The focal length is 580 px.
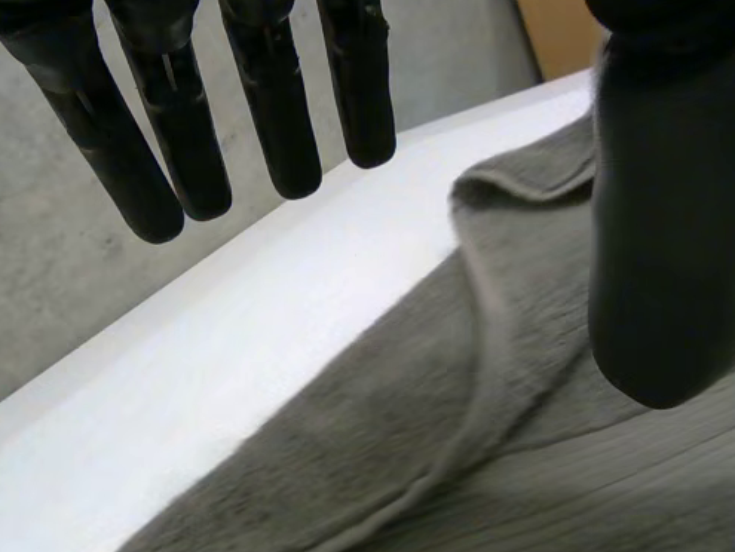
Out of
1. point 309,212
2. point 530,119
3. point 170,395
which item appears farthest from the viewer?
point 309,212

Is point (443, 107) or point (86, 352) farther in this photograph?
point (443, 107)

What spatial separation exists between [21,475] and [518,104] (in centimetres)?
58.9

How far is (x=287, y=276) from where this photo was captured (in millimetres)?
481

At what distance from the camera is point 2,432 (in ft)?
1.510

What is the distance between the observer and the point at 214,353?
39.4cm

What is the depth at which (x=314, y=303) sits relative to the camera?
15.40 inches

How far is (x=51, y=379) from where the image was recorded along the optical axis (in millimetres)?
545

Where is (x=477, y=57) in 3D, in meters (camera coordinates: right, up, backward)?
(0.212, 0.425, -1.156)

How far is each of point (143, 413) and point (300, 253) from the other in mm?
214

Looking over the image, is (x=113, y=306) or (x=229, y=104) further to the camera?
(x=229, y=104)

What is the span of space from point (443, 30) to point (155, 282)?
2.375 ft

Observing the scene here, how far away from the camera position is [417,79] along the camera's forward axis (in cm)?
103.0

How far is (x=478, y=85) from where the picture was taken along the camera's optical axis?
3.790 feet

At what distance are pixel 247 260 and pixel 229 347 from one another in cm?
22.3

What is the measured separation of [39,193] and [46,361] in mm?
175

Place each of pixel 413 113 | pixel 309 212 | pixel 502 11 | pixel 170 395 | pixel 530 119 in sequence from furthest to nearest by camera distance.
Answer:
pixel 502 11
pixel 413 113
pixel 309 212
pixel 530 119
pixel 170 395

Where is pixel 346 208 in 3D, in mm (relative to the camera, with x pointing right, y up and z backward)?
(-21, 68, -596)

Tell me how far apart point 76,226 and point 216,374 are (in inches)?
14.34

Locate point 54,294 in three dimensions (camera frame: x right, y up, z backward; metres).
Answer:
(-0.330, -0.020, -0.603)

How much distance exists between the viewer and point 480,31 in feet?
3.834

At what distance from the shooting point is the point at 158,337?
1.628 ft

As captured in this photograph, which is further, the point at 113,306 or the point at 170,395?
the point at 113,306
